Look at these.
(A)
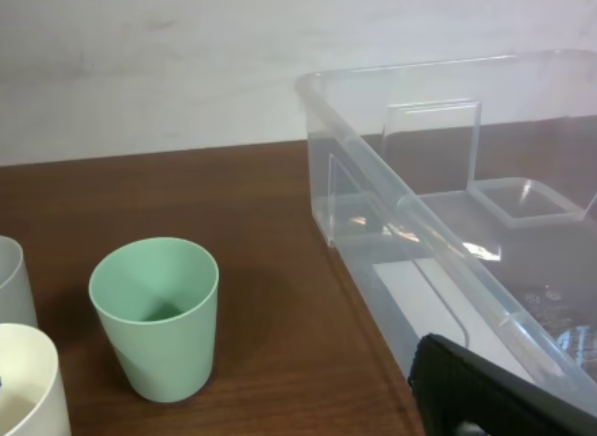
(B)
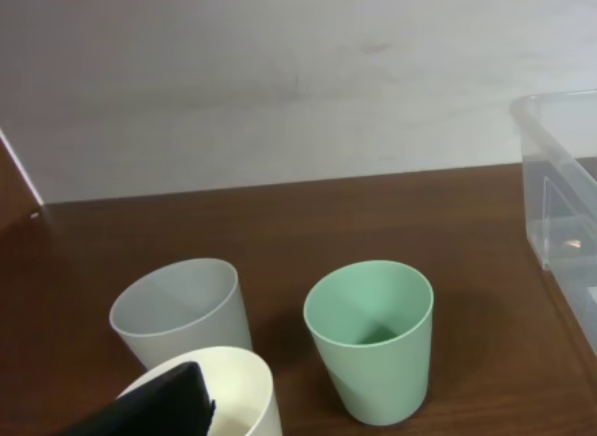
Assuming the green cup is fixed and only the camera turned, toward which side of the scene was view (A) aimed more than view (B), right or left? right
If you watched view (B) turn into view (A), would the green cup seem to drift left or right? left
